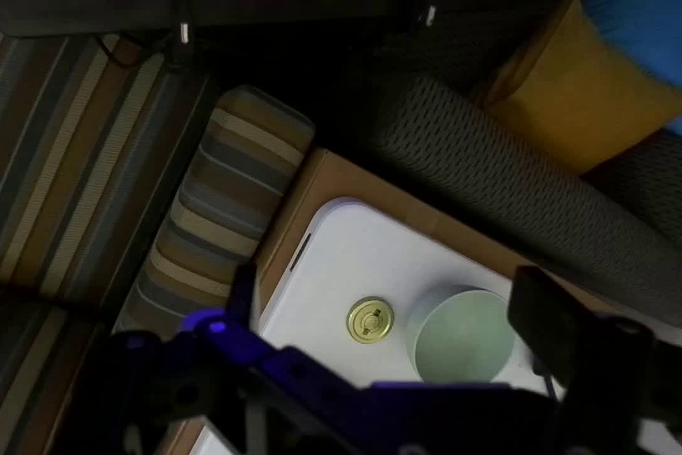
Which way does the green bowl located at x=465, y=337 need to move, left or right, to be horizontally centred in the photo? Left
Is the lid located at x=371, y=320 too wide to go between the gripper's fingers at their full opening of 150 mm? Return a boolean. False
